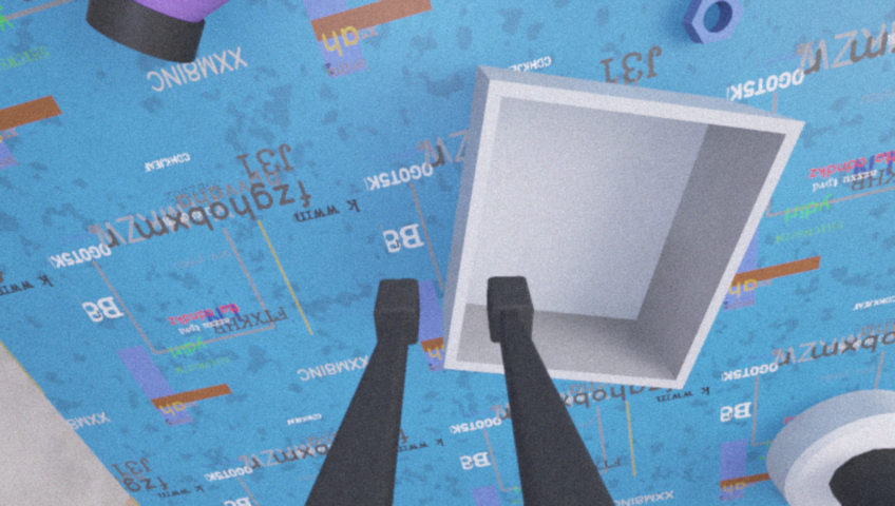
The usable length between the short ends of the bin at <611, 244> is 10.2 cm.
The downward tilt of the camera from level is 63°.
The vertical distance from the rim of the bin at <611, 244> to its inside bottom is 4.4 cm.
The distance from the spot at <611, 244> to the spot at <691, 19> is 9.3 cm.
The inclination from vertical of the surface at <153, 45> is 54°.
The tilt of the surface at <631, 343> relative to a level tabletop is 90°.
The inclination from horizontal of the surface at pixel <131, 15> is 10°.
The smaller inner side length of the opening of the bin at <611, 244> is 9.2 cm.
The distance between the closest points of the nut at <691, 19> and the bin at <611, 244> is 1.8 cm.
